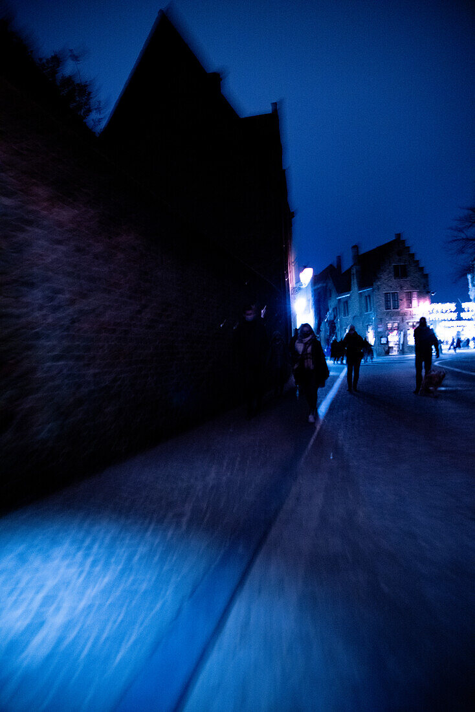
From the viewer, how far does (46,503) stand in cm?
373

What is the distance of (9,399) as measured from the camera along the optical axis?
12.0ft

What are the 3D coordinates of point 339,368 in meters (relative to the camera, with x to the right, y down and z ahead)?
(7.13, 0.88, 26.92)

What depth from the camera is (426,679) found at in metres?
1.61

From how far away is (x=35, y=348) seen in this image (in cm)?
398

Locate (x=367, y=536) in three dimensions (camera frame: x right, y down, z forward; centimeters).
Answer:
(97, 134, 287)

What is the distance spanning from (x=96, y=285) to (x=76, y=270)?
36 centimetres

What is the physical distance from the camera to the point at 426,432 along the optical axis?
242 inches

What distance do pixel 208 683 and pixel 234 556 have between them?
39.4 inches

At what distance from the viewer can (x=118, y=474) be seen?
4566 millimetres

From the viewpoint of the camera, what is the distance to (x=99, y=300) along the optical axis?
4.93m

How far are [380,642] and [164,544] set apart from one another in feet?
5.23

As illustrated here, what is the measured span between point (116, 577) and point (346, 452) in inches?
141

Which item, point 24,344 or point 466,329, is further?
point 466,329

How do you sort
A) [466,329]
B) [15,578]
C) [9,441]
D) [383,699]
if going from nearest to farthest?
1. [383,699]
2. [15,578]
3. [9,441]
4. [466,329]

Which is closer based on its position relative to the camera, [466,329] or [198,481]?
[198,481]

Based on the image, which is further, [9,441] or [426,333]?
[426,333]

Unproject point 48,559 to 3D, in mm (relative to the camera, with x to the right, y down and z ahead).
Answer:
(-1311, 1414, 2674)

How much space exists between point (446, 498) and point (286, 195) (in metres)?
24.9

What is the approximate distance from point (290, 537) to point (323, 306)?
203ft

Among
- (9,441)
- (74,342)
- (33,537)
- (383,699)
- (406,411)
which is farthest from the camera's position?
(406,411)

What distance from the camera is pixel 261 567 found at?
8.21 feet

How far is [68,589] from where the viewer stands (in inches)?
91.5
